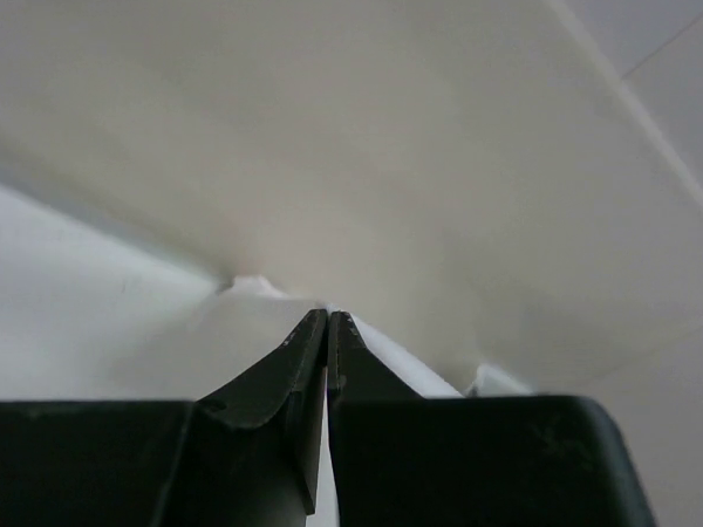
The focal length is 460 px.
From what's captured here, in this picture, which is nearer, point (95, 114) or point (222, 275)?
point (95, 114)

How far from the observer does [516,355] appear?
86.4 centimetres

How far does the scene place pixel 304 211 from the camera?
615mm

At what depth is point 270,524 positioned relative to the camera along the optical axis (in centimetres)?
6.2

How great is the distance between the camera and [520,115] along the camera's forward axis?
1.730 ft

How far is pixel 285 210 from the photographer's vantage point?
0.612 meters

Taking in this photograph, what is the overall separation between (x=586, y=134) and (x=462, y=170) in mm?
148

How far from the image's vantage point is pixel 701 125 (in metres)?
0.539

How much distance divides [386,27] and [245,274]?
1.307 feet

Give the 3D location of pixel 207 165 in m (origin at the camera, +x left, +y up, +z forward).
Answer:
(0.178, 0.121, 0.563)

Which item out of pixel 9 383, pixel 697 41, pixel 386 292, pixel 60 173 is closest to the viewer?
pixel 9 383

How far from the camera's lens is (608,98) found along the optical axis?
20.34 inches

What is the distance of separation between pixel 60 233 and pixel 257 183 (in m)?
0.248

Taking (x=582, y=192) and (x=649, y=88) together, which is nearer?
(x=649, y=88)

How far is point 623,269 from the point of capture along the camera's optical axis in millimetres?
709

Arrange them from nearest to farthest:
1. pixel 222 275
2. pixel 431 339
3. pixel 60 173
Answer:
pixel 60 173 < pixel 222 275 < pixel 431 339

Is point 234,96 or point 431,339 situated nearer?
point 234,96

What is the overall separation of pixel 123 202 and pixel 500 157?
0.488 meters

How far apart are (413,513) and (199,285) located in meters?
0.666

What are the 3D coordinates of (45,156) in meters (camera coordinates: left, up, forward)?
(0.375, 0.131, 0.548)

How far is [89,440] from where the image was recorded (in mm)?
31

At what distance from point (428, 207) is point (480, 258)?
0.130m

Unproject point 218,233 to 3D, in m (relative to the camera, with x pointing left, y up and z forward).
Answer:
(0.186, 0.042, 0.637)
